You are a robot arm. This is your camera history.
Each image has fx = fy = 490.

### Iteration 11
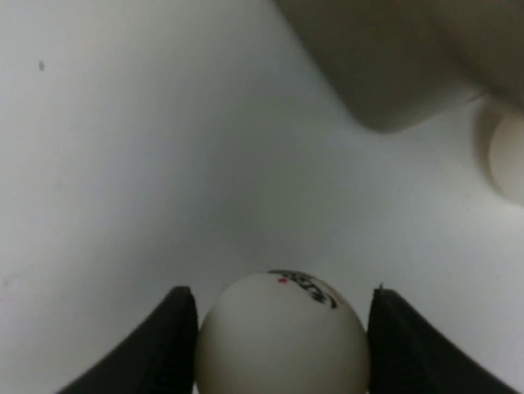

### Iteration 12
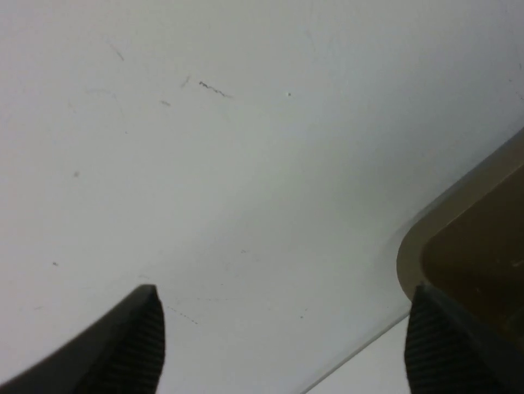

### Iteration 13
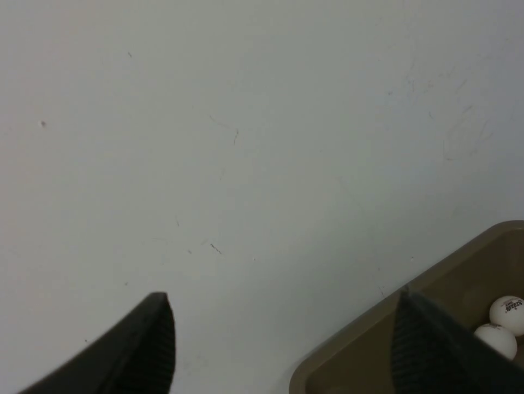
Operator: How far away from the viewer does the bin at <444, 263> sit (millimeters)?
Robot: Somewhere near 468 mm.
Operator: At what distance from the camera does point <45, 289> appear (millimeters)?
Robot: Point <45, 289> sits about 303 mm away.
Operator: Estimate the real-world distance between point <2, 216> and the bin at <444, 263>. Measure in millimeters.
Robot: Best guess: 374 mm.
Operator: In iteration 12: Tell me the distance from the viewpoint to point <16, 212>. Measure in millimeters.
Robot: About 196 mm.
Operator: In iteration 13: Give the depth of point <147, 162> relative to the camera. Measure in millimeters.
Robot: Approximately 306 mm.
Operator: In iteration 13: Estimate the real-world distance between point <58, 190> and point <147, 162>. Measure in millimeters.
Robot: Just about 53 mm.
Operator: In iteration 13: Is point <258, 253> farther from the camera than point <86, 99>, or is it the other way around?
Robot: I think point <258, 253>.
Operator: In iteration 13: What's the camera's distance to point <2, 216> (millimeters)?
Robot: 277 mm or so.
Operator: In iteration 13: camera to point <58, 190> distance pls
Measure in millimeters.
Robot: Close to 286 mm.
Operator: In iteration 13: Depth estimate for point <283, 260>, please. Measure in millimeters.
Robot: 388 mm or so.
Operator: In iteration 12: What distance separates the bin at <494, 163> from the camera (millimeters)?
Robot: Maybe 265 mm.
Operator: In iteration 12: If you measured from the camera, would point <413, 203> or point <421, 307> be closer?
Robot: That's point <421, 307>.
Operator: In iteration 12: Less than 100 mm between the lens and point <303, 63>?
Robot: No
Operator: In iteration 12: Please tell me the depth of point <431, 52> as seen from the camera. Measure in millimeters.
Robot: Roughly 234 mm from the viewpoint.
